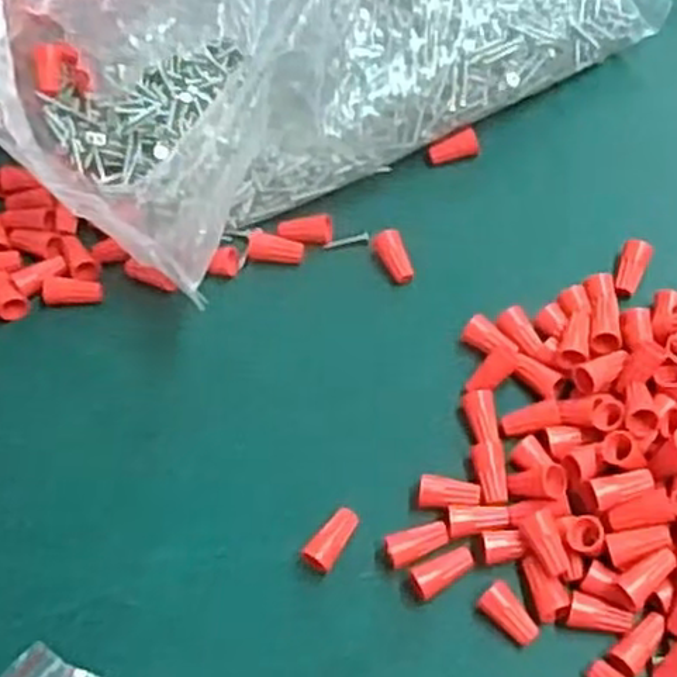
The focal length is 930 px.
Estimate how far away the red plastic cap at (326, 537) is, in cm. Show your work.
Opposite edges: (350, 509), (309, 570)
True size: about 2.7 cm
Size in the image = sqrt((350 - 309)^2 + (570 - 509)^2) = 73 px
Depth = focal length * true size / size in the image = 930 * 2.7 / 73 = 34.4 cm
